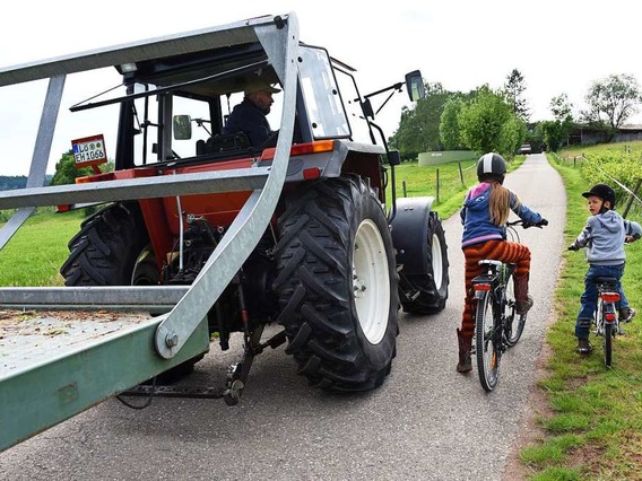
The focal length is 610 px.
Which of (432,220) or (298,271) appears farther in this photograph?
(432,220)

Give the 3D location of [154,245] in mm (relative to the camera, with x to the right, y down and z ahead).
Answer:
(-1220, 37, 4442)

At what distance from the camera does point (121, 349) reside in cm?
202

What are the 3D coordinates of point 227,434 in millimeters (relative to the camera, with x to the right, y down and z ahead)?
(-566, 1177, 3690)

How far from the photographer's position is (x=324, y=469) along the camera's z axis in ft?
10.5

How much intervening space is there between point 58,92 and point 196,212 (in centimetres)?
118

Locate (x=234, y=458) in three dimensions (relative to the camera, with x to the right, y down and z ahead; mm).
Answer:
(-478, 1210, 3361)

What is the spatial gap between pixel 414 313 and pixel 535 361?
1711mm

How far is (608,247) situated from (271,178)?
2.99 meters

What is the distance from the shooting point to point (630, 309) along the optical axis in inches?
186

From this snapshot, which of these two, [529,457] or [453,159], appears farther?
[453,159]

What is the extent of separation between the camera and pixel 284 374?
468 centimetres

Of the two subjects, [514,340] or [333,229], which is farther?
[514,340]

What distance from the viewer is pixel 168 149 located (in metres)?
4.87

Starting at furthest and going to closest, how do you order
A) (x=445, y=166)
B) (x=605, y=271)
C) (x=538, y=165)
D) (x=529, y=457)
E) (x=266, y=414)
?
(x=445, y=166) > (x=538, y=165) > (x=605, y=271) > (x=266, y=414) > (x=529, y=457)

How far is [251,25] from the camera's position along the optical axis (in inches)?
123

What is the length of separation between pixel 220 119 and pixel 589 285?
10.6 ft

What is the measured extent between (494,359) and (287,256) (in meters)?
1.76

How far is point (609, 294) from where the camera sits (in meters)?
4.54

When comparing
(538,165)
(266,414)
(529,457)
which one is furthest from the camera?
(538,165)

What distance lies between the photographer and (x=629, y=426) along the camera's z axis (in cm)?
341

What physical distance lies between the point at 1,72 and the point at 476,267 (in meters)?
3.38

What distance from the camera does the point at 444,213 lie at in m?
15.5
